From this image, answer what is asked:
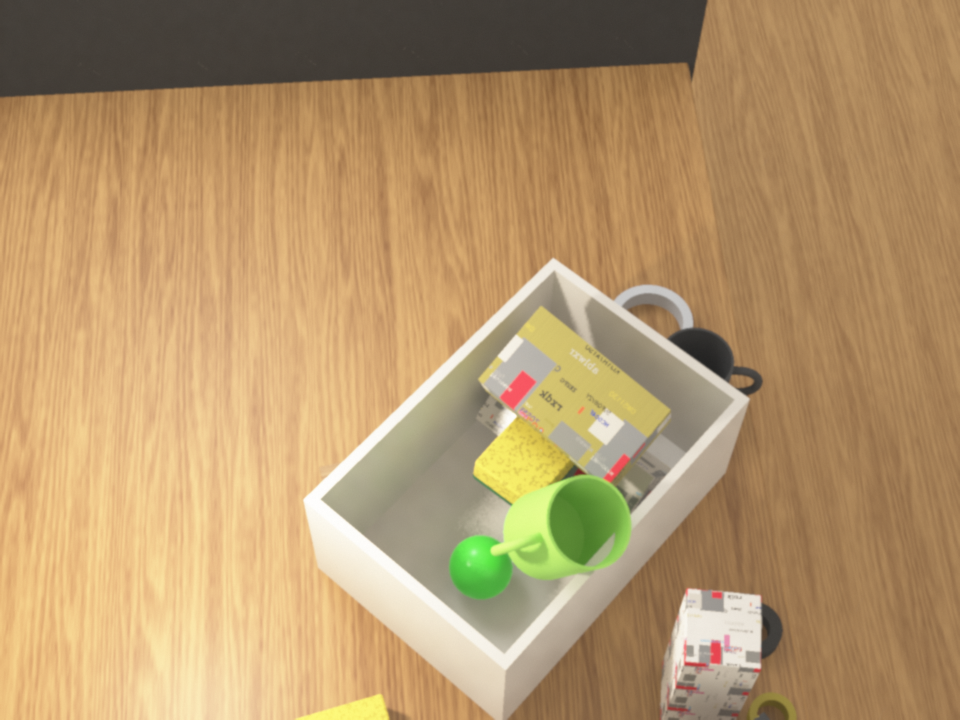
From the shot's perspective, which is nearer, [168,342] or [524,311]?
[524,311]

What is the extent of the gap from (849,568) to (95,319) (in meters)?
1.39

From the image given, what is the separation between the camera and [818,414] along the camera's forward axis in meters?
2.73

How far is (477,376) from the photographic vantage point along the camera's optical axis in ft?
5.40

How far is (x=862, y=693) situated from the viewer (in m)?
2.48

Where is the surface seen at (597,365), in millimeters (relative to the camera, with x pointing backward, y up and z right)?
(-1535, -5, 118)

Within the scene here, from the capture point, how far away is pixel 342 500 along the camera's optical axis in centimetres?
155.0

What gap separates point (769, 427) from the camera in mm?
2720

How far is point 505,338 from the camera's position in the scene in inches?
64.71

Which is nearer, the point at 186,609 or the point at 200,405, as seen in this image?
the point at 186,609

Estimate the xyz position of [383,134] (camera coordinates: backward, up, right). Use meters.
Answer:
(-1.941, 0.285, -0.122)

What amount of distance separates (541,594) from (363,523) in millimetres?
204

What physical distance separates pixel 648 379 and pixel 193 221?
603 mm

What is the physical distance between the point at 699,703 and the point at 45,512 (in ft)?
2.40

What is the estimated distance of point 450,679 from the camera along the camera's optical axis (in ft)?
5.17

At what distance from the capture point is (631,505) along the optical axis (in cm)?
159.6

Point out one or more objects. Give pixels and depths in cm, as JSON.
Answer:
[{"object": "mug", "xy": [571, 525], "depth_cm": 154.0}, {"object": "ball", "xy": [479, 568], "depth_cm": 157.4}]

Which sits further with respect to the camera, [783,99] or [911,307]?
[783,99]
